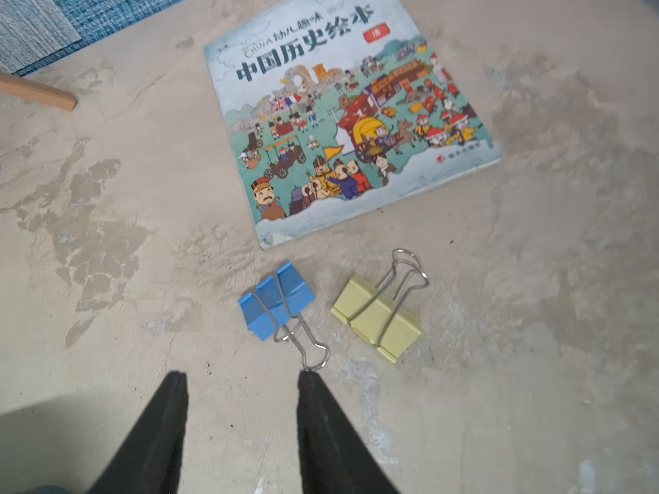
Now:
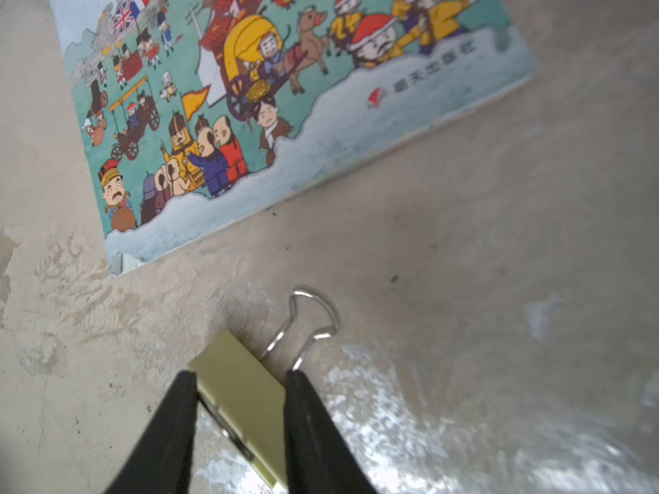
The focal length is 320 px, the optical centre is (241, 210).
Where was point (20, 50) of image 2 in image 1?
[175, 106]
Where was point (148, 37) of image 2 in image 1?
[298, 116]
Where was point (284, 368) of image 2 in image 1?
[393, 294]
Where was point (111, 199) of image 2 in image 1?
[262, 200]
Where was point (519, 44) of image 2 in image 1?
[496, 146]
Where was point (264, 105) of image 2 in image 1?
[379, 157]
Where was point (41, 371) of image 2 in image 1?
[168, 329]
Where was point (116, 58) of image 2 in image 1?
[272, 123]
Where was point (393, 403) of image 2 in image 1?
[456, 304]
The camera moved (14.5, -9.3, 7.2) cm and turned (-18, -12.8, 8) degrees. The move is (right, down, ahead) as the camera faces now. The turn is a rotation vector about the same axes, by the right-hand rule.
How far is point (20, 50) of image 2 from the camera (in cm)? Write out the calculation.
In image 1: (175, 106)
Lens distortion: small, but non-square pixels can throw off triangulation
Depth by eye ≈ 23.7 cm
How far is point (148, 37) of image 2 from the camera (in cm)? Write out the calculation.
In image 1: (298, 116)
Lens distortion: small, but non-square pixels can throw off triangulation
Depth by eye ≈ 16.7 cm
